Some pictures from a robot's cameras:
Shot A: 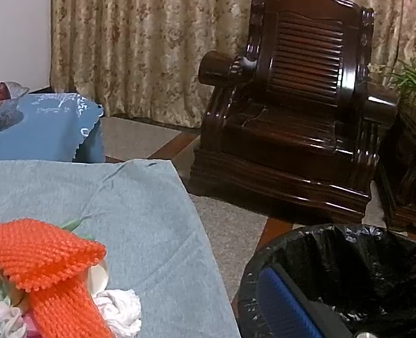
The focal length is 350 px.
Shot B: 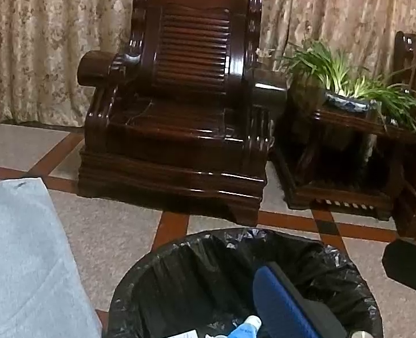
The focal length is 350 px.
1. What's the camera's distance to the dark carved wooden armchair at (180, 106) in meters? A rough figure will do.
1.7 m
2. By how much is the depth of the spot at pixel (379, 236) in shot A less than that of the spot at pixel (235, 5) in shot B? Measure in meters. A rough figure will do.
1.3 m
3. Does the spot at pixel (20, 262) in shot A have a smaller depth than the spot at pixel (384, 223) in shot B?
Yep
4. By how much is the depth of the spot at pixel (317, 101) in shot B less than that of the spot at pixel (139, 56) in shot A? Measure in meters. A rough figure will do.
0.7 m
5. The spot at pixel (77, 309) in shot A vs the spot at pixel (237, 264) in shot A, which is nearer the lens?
The spot at pixel (77, 309) in shot A
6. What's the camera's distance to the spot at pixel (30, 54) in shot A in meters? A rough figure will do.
2.3 m
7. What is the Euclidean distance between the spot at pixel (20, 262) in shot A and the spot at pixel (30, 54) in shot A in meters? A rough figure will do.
2.5 m
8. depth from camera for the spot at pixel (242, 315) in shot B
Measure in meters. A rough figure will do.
0.5 m
